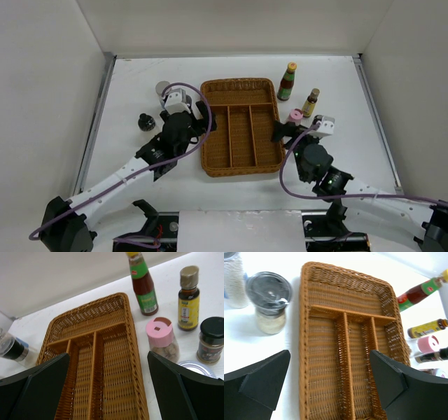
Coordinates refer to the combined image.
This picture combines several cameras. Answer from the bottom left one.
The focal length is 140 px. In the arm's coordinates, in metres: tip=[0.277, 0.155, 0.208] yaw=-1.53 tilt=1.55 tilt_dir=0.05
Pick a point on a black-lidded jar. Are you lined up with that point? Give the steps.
Black-lidded jar: pixel (210, 339)
Spot straight below the gripper: (140, 389)
Offset right in the image ≈ 0.126 m
Offset up in the image ≈ 0.049 m
Image right, in the arm's axes = (cos(yaw), sin(yaw)) = (cos(-1.53), sin(-1.53)) = (0.041, -0.999)
Image up, in the arm's axes = (-sin(yaw), cos(yaw)) = (0.999, 0.041)
Move = offset right * image right + offset up * image up = 0.126 * (0.041, -0.999) + 0.049 * (0.999, 0.041) = (0.054, -0.124) m
Goal = tip + move = (0.277, 0.155) + (0.054, -0.124) = (0.331, 0.031) m
Length of the move = sqrt(0.054^2 + (-0.124)^2) = 0.135 m
Lined up (within 0.02 m)? 0.135 >= 0.02, so no
